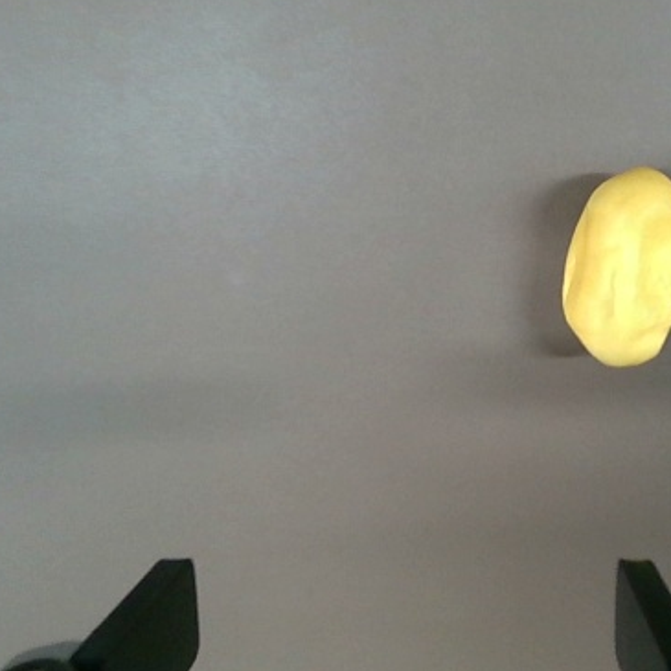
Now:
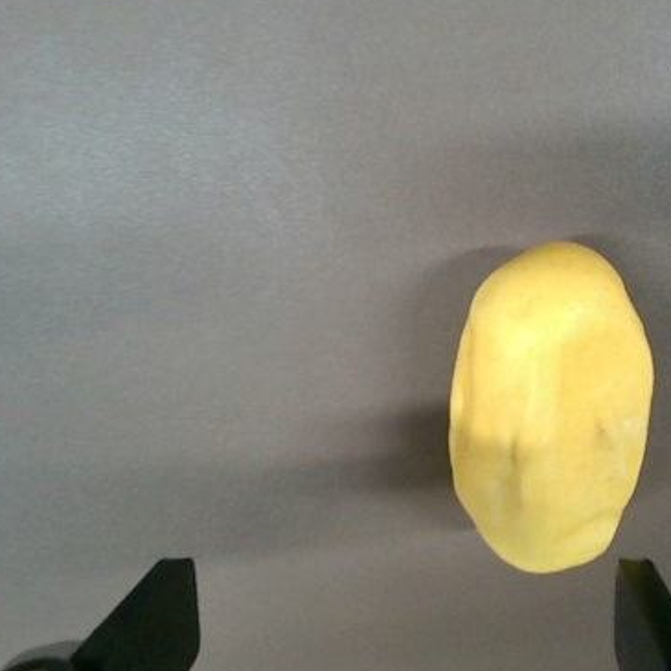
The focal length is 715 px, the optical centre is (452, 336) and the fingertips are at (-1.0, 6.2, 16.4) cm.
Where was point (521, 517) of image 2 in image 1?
[609, 326]
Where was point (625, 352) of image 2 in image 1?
out of view
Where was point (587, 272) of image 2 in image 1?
[660, 184]
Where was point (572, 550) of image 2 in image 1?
[637, 351]
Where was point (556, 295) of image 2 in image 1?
[642, 195]
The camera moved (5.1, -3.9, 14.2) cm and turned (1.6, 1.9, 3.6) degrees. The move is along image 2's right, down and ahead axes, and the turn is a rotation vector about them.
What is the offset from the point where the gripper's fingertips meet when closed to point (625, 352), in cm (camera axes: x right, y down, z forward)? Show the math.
Match in image 1: out of view, so can't triangulate
Depth ≈ 17.9 cm
Right of the camera = (x − centre x) × depth / focal length = (625 − 452) × 17.9 / 715 = 4.3 cm
Down from the camera = (y − centre y) × depth / focal length = (352 − 336) × 17.9 / 715 = 0.4 cm
Offset = (right, down, depth) − fingertips = (4.3, 0.4, 17.9) − (-1.0, 6.2, 16.4) = (5.3, -5.8, 1.5) cm
Would the fingertips close on that exact spot? no
